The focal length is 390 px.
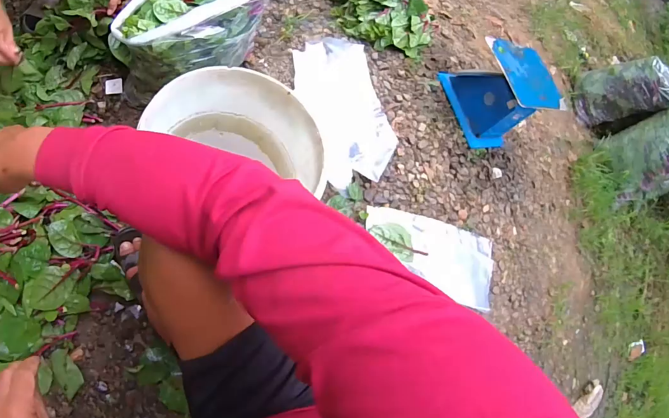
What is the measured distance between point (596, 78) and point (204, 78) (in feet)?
5.791

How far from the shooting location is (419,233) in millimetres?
1011

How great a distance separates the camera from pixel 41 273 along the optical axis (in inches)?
23.14

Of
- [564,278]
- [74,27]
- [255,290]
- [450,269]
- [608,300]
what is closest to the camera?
[255,290]

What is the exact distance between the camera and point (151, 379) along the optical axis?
0.673 meters

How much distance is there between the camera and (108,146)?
28.8 cm

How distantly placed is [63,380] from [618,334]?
78.73 inches

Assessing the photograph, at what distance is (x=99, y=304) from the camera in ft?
2.232

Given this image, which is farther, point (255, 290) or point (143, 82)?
point (143, 82)

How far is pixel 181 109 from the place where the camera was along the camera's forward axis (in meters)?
0.632

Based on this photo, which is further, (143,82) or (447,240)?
(447,240)

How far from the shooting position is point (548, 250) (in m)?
1.265

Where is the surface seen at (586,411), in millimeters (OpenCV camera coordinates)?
(987, 784, 1125)

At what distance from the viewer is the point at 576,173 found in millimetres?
1434

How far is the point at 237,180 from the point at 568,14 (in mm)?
2541

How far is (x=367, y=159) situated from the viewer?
996mm

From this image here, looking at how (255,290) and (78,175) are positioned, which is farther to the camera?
(78,175)

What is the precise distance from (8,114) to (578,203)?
189.0 cm

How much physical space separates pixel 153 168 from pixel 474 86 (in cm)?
125.4

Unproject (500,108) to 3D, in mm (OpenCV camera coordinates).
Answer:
(583, -339, 1245)

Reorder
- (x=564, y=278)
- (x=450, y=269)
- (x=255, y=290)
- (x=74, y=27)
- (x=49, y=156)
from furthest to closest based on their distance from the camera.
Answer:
(x=564, y=278) > (x=450, y=269) > (x=74, y=27) > (x=49, y=156) > (x=255, y=290)

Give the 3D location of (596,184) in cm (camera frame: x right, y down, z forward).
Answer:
(112.3, -8.6, 139.0)

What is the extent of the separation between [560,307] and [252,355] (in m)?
1.192
